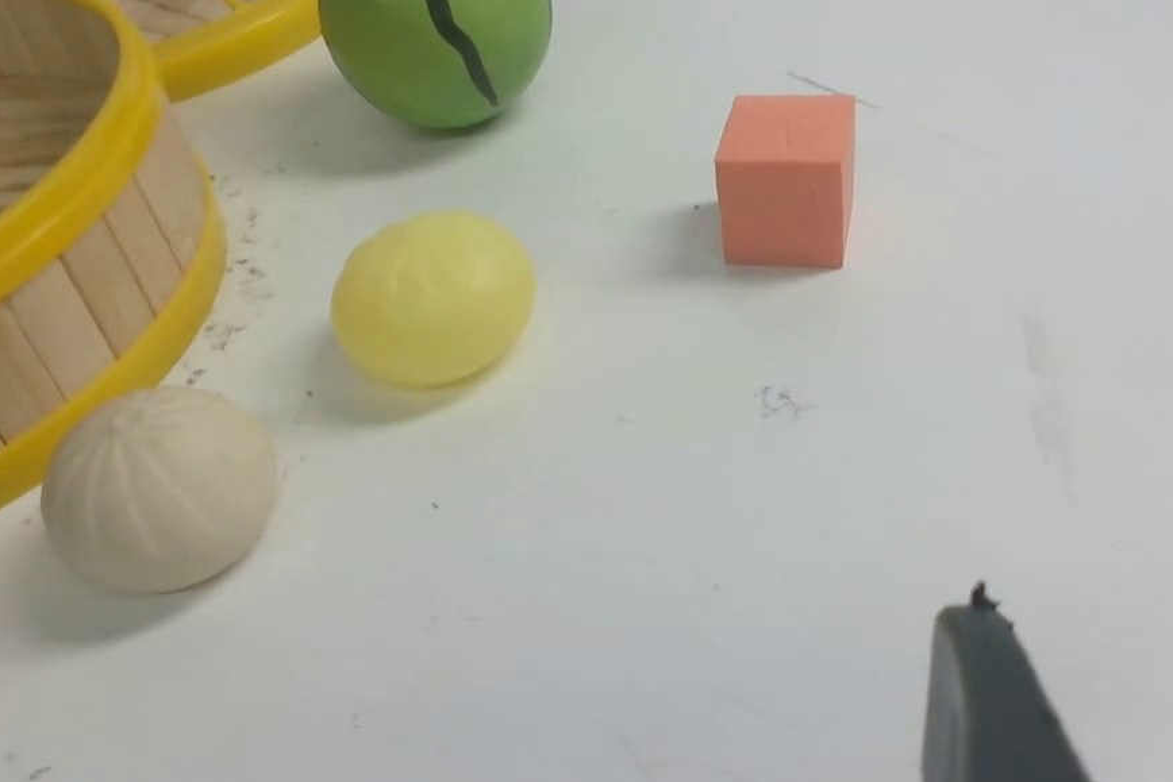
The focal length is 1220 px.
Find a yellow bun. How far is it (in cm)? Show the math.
Pixel: (437, 281)
Edge pixels: (334, 328), (533, 271)
Span in the image = sqrt((533 - 334)**2 + (328 - 271)**2) = 207 px
Physical span ~ 5.3 cm
Depth = focal length * physical span / span in the image = 1220 * 5.3 / 207 = 31.2 cm
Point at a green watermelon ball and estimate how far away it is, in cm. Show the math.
Pixel: (437, 15)
Edge pixels: (320, 10), (550, 10)
Span in the image = 550 - 320 = 230 px
Physical span ~ 7.1 cm
Depth = focal length * physical span / span in the image = 1220 * 7.1 / 230 = 37.7 cm
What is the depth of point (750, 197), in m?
0.33
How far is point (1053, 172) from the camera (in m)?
0.35
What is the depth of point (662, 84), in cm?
42.4
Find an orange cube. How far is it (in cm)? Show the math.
Pixel: (785, 153)
Edge pixels: (781, 265), (786, 96)
Span in the image = sqrt((786 - 781)**2 + (265 - 96)**2) = 169 px
Physical span ~ 4.5 cm
Depth = focal length * physical span / span in the image = 1220 * 4.5 / 169 = 32.5 cm
